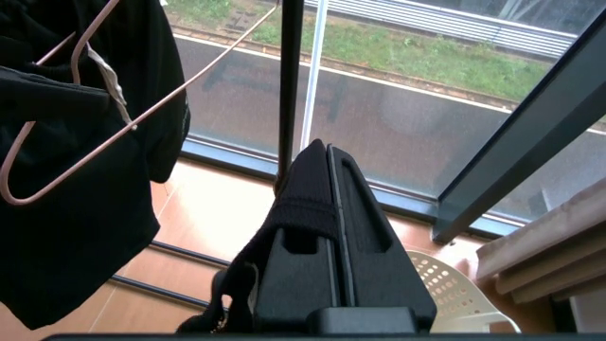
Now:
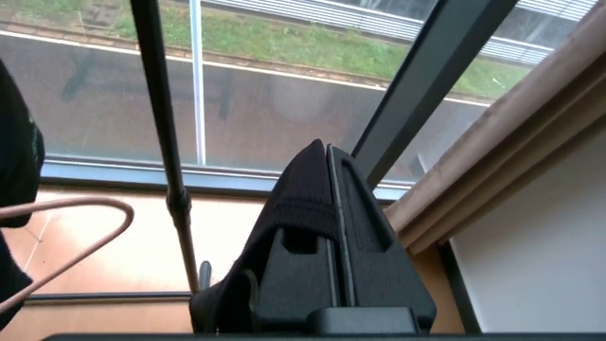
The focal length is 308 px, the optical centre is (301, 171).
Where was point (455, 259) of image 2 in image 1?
[575, 322]
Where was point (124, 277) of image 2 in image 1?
[223, 247]
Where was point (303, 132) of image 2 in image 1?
[408, 145]
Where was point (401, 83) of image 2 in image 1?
[533, 106]
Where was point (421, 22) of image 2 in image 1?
[574, 36]
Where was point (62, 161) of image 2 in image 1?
[193, 139]
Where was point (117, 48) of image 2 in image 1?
[249, 50]
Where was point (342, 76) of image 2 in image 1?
[462, 93]
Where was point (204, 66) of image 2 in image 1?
[320, 71]
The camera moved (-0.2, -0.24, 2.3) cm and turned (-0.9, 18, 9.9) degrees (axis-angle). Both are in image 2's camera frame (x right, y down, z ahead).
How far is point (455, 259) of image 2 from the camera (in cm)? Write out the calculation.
In image 1: (575, 322)
Lens distortion: small
Corrected for the turn = (575, 322) rotated by (0.9, -18, -9.9) degrees = (451, 256)
Disparity in x = 451 - 455 = -4 px, too small to triangulate
Depth by eye ≈ 135.6 cm
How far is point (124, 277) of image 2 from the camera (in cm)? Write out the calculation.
In image 1: (223, 247)
Lens distortion: small
Corrected for the turn = (223, 247) rotated by (0.9, -18, -9.9) degrees = (125, 275)
Disparity in y = 275 - 277 = -2 px, too small to triangulate
Depth by eye ≈ 107.8 cm
